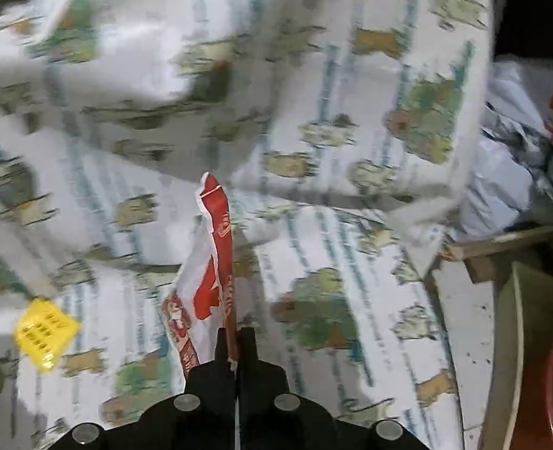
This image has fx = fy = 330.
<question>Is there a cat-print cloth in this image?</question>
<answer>Yes</answer>
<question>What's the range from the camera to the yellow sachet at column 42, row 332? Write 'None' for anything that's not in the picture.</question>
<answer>It's roughly 9.0 inches from the lens.</answer>
